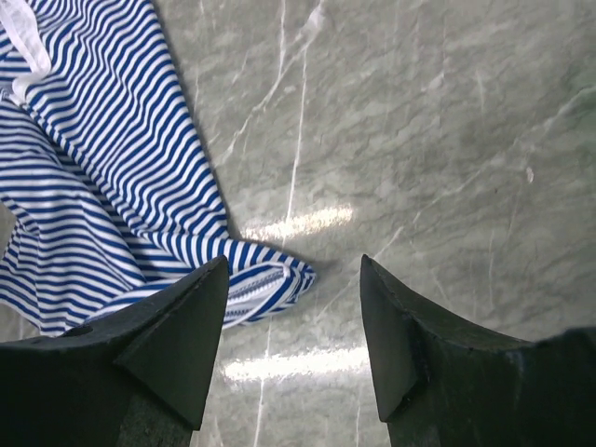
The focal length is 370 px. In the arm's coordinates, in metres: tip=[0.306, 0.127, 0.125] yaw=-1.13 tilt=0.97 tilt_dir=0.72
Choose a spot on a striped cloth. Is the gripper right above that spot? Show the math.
Striped cloth: at (108, 186)
Going straight down, the gripper lands at: (360, 254)
Error right in the picture ≈ -0.229 m
Error up in the picture ≈ 0.057 m
Picture right, in the arm's axes = (cos(yaw), sin(yaw)) = (cos(-1.13), sin(-1.13)) = (0.427, -0.904)
Picture up, in the arm's axes = (-sin(yaw), cos(yaw)) = (0.904, 0.427)
Move = error right × picture right + error up × picture up = -0.229 × (0.427, -0.904) + 0.057 × (0.904, 0.427) = (-0.046, 0.231) m
Goal = tip + move = (0.306, 0.127) + (-0.046, 0.231) = (0.260, 0.358) m
Distance to move = √((-0.046)² + 0.231²) = 0.236 m
Lined up (within 0.02 m)? 0.236 ≥ 0.02, so no
